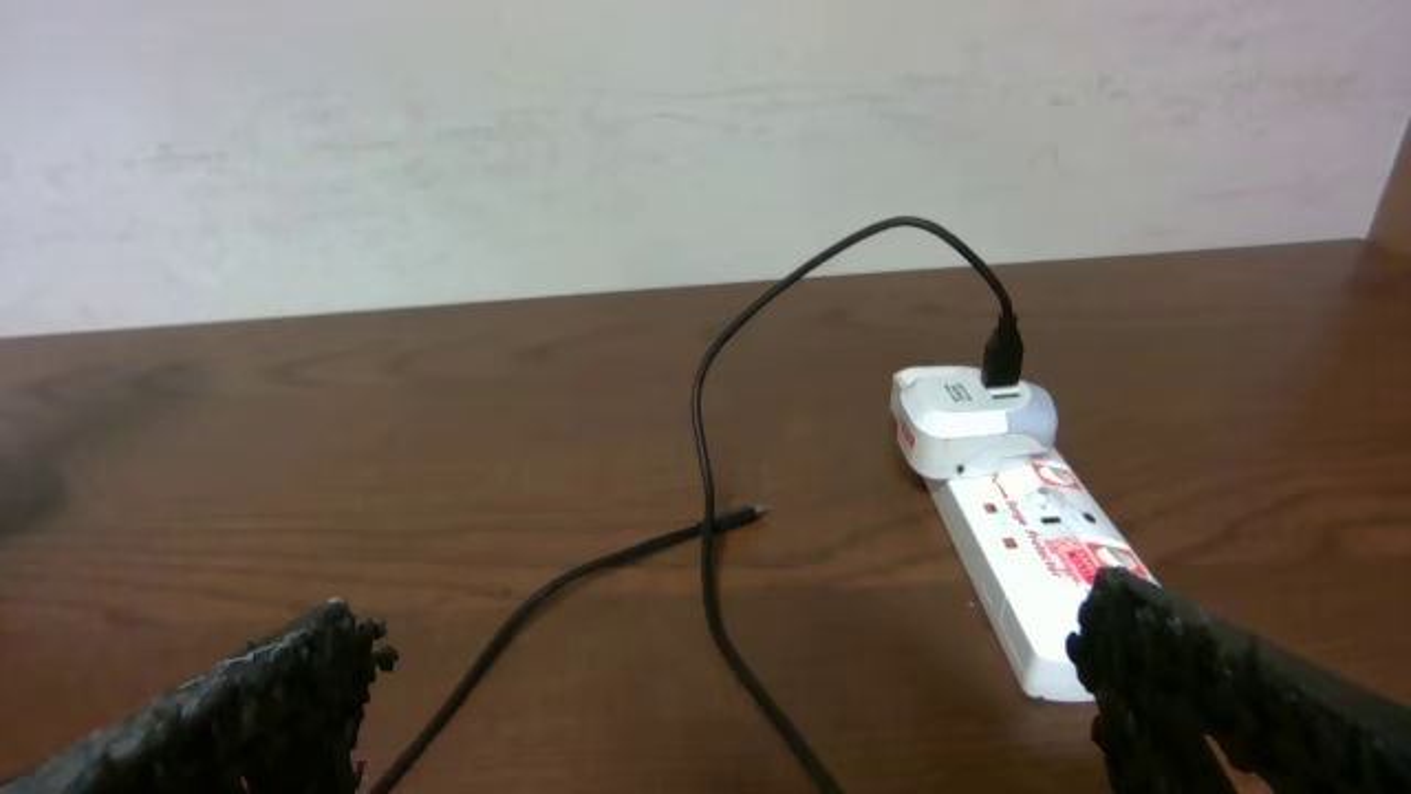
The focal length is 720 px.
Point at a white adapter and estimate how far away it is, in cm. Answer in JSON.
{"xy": [1037, 539], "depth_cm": 29.4}
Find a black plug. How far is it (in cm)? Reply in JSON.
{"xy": [1002, 365], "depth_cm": 33.6}
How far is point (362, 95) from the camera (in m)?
0.534
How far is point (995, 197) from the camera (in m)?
0.574
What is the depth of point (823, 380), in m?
0.466
